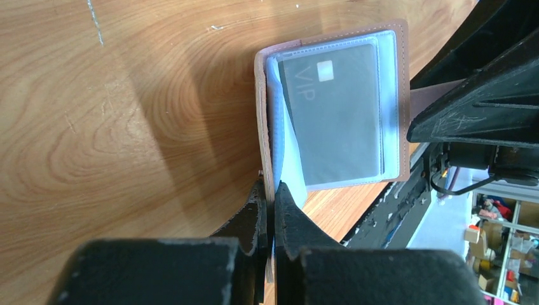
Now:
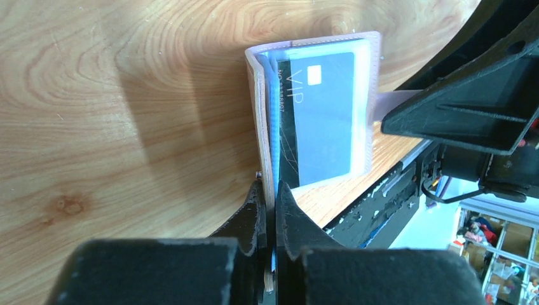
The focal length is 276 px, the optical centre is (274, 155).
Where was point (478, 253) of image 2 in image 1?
[495, 230]
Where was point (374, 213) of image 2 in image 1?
[387, 217]
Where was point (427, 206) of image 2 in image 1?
[439, 198]
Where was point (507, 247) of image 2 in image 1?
[523, 221]
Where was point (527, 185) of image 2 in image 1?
[536, 168]
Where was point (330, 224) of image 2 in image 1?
[347, 236]
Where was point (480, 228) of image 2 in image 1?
[493, 204]
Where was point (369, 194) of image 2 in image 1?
[381, 199]
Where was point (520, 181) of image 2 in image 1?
[530, 165]
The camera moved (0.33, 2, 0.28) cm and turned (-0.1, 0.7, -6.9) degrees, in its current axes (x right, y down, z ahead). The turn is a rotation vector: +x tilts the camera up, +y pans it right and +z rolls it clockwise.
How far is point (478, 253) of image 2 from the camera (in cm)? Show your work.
In image 1: (495, 230)
Lens distortion: small
Without the rotation = (495, 230) rotated by (0.1, -0.7, 6.9) degrees = (479, 254)
Disparity in x = 479 - 478 = 1 px, too small to triangulate
Depth ~ 430.9 cm
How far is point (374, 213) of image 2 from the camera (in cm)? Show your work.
In image 1: (387, 217)
Lens distortion: small
Without the rotation = (387, 217) rotated by (0.1, -0.7, 6.9) degrees = (375, 229)
Disparity in y = 229 - 213 = 16 px
Pixels from centre = 229 - 155 = 74 px
Depth = (focal length * move down - pixels from centre * move ahead) / disparity = (276 * 2 - 74 * 0.28) / 16 = (552 - 20.72) / 16 = 531.28 / 16 = 33.2 cm
